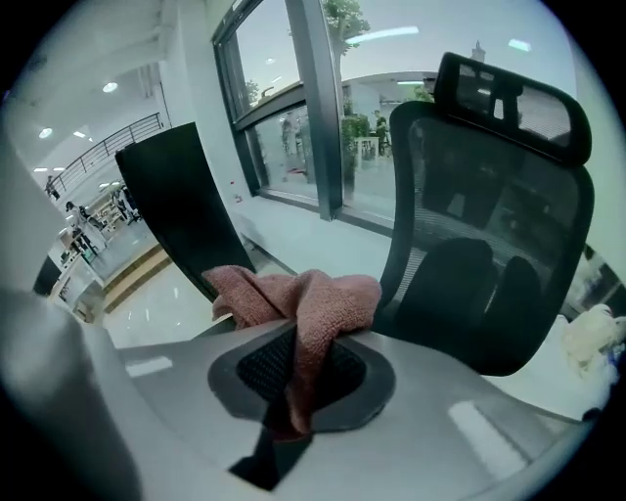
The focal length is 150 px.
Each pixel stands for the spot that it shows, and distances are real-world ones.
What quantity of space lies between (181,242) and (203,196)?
270 millimetres

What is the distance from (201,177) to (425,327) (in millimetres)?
1010

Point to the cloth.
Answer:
(307, 293)

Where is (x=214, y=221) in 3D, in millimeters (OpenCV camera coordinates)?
(-527, -139, 741)

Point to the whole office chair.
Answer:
(489,226)

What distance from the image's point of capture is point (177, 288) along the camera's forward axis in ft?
3.667

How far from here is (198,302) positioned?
986 millimetres

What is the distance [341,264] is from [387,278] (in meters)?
0.317

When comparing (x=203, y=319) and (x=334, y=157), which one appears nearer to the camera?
(x=334, y=157)

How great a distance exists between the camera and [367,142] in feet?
1.737

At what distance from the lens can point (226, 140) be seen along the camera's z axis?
38.80 inches

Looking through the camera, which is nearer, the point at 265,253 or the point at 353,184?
the point at 353,184

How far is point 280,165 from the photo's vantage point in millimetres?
1057

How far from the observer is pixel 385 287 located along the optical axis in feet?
0.912

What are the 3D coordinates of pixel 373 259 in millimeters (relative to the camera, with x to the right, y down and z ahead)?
(263, 55, 568)

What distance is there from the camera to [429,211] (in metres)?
0.228

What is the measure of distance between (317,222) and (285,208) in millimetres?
329

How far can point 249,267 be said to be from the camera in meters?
1.059
